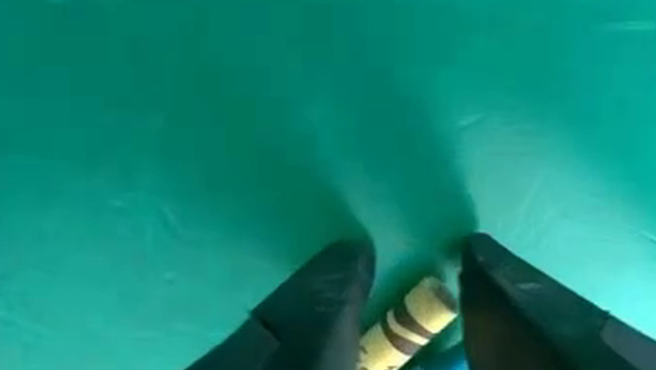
[request] Quick one: depth of point [324, 212]? No need to be exact. Spell it out.
[reply] nine centimetres
[request] what is distance of point [620, 357] to the camera
No need to be exact. Spell it out.
[reply] six centimetres
[request] what is distance between point [33, 57] and point [14, 341]
No need to be exact. Spell it out.
[reply] five centimetres
[request] Out of point [33, 57] and point [14, 341], which one is the farther away?
[reply] point [14, 341]
[request] Depth of point [552, 95] from the viewer? No need to be exact. Spell it out.
[reply] nine centimetres
[request] Is point [608, 165] in excess of 8 centimetres from the lens?
[reply] yes
[request] Does the gap between the lens and point [237, 31] exceed 5 centimetres?
[reply] yes
